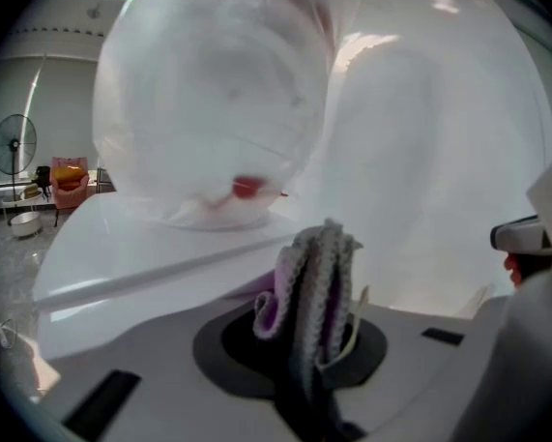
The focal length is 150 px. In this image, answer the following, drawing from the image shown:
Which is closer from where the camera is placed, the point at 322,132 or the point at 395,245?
the point at 395,245

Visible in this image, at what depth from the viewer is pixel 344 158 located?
413 millimetres

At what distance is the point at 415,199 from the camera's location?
0.299 metres

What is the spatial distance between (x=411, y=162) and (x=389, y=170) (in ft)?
0.229

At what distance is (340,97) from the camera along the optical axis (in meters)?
0.389

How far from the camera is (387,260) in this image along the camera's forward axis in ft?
1.176

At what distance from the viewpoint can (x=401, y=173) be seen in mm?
315

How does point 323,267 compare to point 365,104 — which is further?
point 365,104

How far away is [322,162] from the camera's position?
460 millimetres

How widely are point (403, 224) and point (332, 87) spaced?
541 mm

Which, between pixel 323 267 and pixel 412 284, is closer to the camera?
pixel 323 267

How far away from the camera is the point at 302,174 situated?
51.0 cm

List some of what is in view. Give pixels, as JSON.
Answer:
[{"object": "bottle", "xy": [213, 97]}, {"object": "cloth", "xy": [313, 271]}]

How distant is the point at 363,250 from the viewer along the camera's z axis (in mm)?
403

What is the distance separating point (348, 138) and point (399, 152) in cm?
16.4

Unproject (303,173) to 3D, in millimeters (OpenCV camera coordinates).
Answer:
(97, -173, 507)

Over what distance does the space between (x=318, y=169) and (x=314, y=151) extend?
0.070 meters

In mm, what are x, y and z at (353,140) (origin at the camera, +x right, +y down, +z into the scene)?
(242, -257, 389)
